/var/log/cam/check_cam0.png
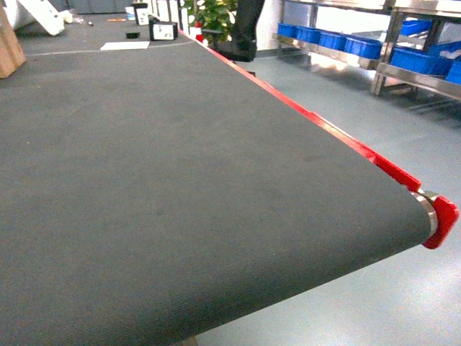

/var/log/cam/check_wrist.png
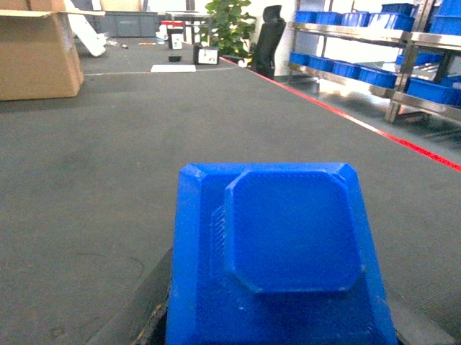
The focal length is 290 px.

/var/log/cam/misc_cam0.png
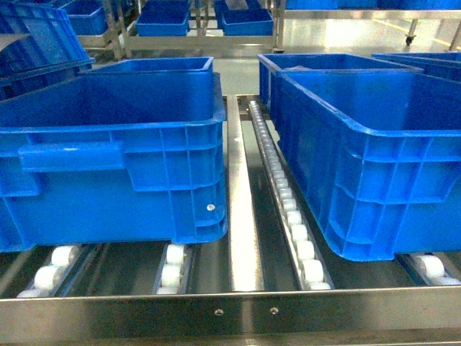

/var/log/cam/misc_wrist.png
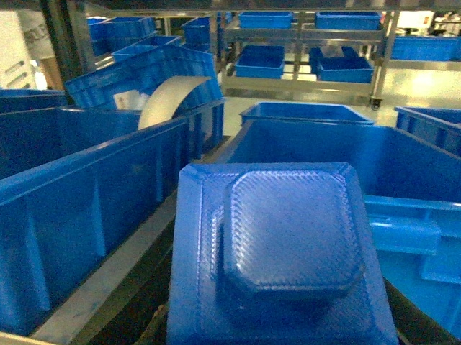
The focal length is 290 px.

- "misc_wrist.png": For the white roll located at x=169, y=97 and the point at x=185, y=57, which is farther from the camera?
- The point at x=185, y=57.
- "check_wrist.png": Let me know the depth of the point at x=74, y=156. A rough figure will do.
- 24 inches.
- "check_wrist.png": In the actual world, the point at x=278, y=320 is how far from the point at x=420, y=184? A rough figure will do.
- 24 inches.
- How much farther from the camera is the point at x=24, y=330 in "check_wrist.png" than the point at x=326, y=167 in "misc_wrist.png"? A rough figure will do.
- 9 inches.
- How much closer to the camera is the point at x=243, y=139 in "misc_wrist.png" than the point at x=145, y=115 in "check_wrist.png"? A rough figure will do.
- 14 inches.
